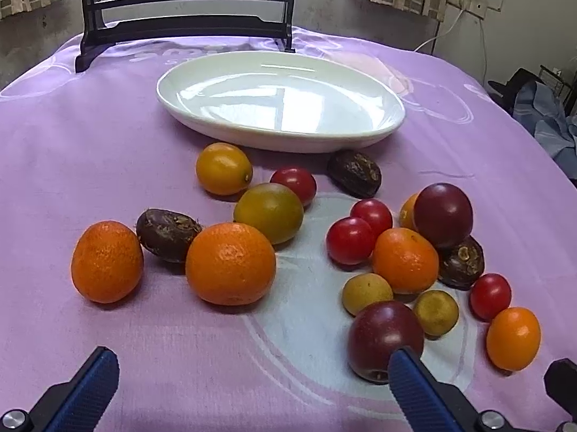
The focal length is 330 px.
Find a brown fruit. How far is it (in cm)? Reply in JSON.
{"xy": [166, 234], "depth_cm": 16.7}
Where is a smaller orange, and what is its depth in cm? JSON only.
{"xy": [513, 340], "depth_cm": 14.0}
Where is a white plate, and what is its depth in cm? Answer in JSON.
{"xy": [276, 101], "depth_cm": 32.5}
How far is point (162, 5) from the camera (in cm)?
85.4
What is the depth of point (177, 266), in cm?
19.0
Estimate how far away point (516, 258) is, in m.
0.216
